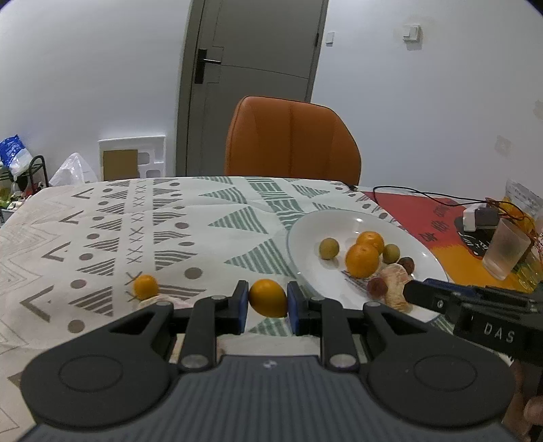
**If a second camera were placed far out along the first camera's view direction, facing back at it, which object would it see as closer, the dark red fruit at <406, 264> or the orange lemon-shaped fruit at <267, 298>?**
the dark red fruit

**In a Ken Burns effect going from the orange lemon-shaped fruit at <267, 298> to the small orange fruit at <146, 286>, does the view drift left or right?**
left

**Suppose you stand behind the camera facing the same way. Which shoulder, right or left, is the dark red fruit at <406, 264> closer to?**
right

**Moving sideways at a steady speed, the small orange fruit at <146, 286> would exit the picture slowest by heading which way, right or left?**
right

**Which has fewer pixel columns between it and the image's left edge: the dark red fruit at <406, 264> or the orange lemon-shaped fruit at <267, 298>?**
the orange lemon-shaped fruit

